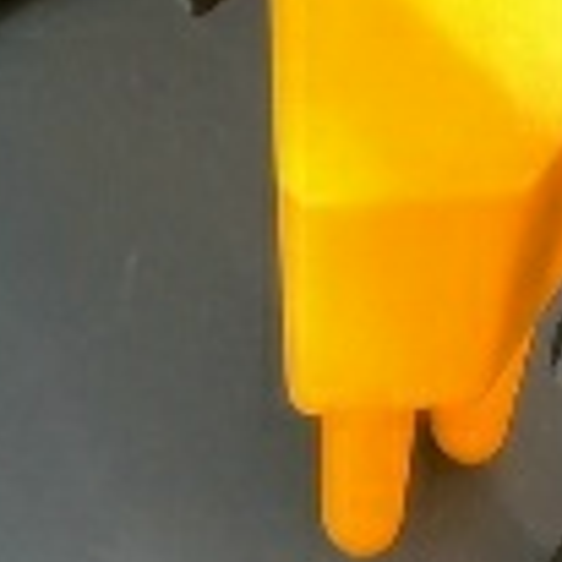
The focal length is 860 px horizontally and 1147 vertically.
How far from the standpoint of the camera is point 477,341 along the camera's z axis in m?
0.127

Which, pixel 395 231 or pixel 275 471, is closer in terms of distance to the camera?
pixel 395 231

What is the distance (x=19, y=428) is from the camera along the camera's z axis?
20.9cm

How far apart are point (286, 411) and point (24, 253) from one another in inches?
3.15

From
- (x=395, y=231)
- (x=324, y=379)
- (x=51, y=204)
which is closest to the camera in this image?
(x=395, y=231)

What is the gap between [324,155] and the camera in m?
0.110

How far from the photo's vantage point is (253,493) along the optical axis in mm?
199

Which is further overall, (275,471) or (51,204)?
(51,204)

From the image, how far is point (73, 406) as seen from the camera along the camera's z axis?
0.211 m

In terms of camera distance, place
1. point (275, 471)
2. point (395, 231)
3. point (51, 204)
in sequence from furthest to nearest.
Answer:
1. point (51, 204)
2. point (275, 471)
3. point (395, 231)

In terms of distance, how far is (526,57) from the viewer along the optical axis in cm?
11.7

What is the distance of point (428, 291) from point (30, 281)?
14.1 centimetres

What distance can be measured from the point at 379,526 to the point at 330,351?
0.065 metres

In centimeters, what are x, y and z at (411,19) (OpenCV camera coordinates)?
(1.9, -2.8, 12.1)

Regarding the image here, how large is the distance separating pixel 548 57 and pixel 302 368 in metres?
0.050

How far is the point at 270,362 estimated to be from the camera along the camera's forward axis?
215 mm

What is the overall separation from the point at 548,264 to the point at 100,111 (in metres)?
0.162

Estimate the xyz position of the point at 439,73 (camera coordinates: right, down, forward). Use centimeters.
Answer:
(2.2, -2.1, 11.6)

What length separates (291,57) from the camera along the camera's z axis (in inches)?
4.68

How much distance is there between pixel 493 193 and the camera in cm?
10.8

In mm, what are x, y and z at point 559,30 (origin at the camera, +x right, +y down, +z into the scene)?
(39, -27, 119)

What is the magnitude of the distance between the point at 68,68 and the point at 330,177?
177 mm
